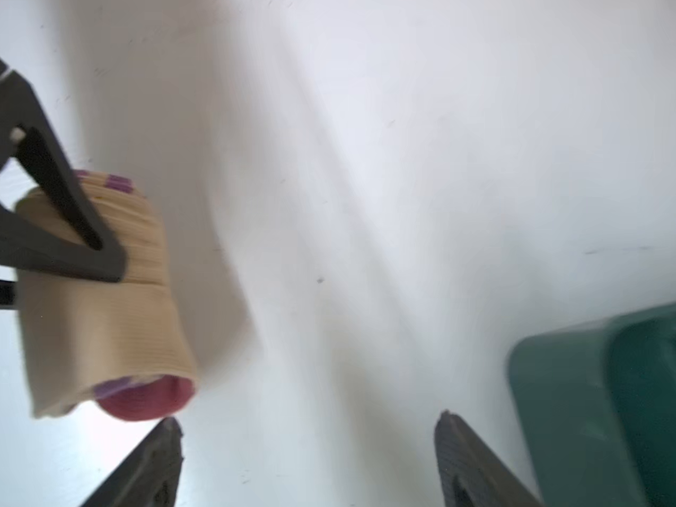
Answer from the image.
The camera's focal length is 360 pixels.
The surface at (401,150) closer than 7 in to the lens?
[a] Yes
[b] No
[b]
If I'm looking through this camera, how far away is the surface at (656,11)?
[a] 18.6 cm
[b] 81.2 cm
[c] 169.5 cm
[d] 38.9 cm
[d]
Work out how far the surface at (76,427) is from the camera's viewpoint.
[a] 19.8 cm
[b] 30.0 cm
[a]
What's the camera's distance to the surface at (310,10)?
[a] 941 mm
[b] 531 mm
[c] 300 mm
[c]
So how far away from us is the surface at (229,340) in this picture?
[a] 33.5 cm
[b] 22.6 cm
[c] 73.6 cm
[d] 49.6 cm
[b]
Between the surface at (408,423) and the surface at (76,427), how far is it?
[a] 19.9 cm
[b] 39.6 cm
[a]
